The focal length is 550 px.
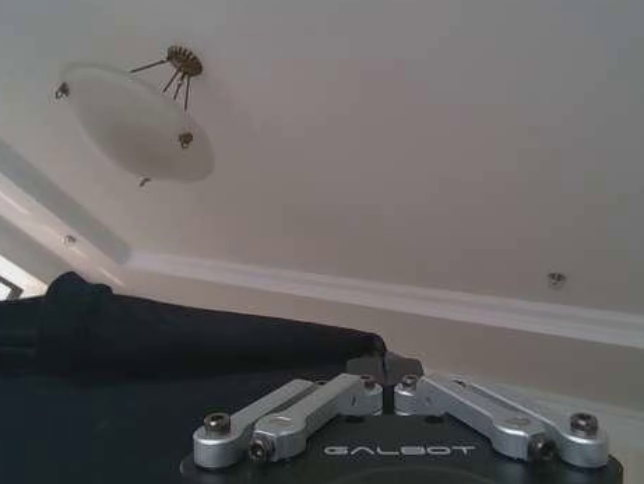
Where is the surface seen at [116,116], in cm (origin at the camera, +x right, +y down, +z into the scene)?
(-63.5, -38.8, 173.0)

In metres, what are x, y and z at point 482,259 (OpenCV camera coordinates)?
(0.738, 0.081, 2.473)

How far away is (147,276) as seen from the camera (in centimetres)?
412.1

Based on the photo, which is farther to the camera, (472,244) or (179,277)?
(179,277)

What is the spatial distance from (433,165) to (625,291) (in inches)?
41.14

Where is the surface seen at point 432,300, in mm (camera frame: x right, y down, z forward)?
(598, 314, 2928)

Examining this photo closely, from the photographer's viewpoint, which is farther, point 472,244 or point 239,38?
point 472,244

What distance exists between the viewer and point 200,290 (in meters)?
3.921

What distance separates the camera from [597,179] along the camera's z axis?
1792 mm

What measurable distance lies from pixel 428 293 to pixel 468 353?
52.1 cm

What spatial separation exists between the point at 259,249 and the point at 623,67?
7.407 ft

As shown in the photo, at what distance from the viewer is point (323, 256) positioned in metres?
3.055

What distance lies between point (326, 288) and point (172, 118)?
179.4cm

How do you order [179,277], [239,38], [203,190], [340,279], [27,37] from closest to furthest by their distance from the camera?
[239,38] → [27,37] → [203,190] → [340,279] → [179,277]

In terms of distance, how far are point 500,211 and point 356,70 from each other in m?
0.816

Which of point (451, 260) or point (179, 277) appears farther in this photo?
point (179, 277)

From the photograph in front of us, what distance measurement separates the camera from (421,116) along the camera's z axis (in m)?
1.850

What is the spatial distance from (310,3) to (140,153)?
0.743 metres

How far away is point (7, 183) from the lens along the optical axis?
3.245 metres

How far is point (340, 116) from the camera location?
2.003 meters

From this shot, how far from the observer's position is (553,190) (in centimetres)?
191.9

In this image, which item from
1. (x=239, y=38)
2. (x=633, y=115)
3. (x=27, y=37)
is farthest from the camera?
(x=27, y=37)

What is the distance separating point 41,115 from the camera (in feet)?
9.195
